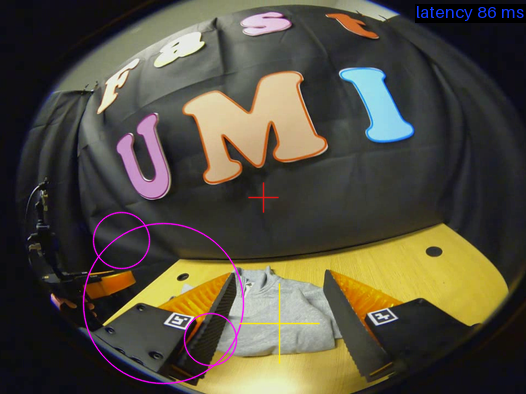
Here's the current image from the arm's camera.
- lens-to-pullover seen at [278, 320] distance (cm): 26.8
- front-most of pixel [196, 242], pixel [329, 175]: pixel [329, 175]
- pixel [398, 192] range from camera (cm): 39.7
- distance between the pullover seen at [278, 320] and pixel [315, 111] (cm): 58.0
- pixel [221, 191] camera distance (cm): 51.5
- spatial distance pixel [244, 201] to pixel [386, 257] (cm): 45.2
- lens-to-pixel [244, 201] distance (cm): 50.8
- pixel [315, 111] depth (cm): 41.3
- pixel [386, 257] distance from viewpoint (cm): 36.8
